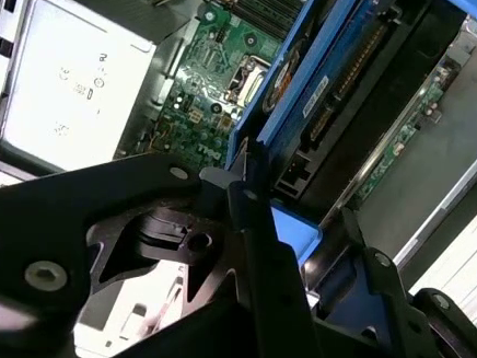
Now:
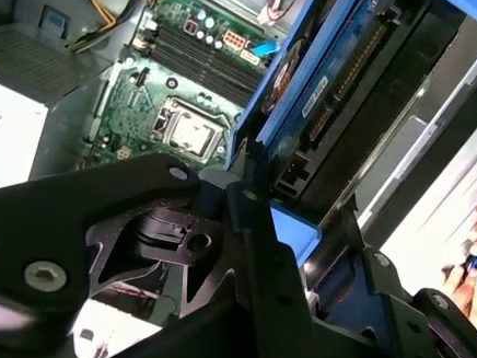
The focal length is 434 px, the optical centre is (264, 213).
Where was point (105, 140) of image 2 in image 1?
[178, 100]
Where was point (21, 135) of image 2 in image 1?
[125, 77]
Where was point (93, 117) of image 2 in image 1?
[165, 78]
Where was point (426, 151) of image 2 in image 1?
out of view
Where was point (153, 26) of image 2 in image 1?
out of view
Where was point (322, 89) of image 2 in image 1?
moved
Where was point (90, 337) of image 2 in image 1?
[142, 313]
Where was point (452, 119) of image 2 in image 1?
out of view
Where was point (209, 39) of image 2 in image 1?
out of view
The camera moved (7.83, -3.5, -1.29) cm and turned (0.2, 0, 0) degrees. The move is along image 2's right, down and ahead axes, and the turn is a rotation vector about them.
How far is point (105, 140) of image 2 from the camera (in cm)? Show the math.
Same point in image 1: (178, 100)
Lens distortion: small
Without the rotation = (178, 100) rotated by (-0.2, 0, 0) degrees = (178, 102)
Parallax in x = 178 − 105 = 73 px
Pixels from centre = 178 − 264 = -86 px
Depth = (focal length × move right − pixels from centre × move ahead) / parallax = (434 × 7.83 − (-86) × (-1.29)) / 73 = (3398.22 − 110.94) / 73 = 3287.28 / 73 = 45.0 cm
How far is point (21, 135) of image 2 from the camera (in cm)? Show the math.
Same point in image 1: (125, 77)
Lens distortion: small
Without the rotation = (125, 77) rotated by (-0.2, 0, 0) degrees = (125, 79)
Parallax in x = 125 − 21 = 104 px
Pixels from centre = 125 − 264 = -139 px
Depth = (focal length × move right − pixels from centre × move ahead) / parallax = (434 × 7.83 − (-139) × (-1.29)) / 104 = (3398.22 − 179.31) / 104 = 3218.91 / 104 = 31.0 cm
